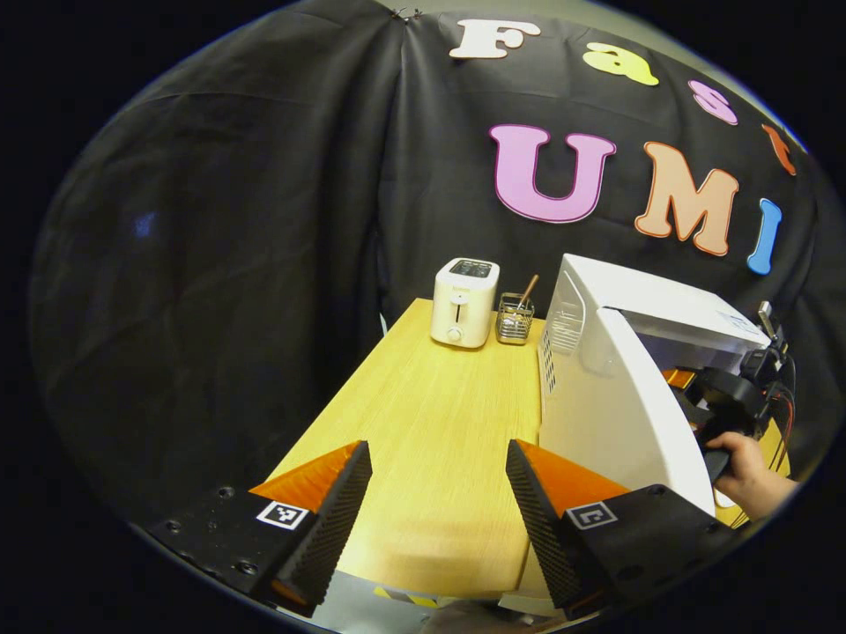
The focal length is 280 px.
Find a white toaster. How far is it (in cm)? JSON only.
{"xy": [466, 278], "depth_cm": 55.3}
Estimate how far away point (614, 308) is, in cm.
27.6
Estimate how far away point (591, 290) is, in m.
0.32
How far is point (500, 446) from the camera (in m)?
0.37
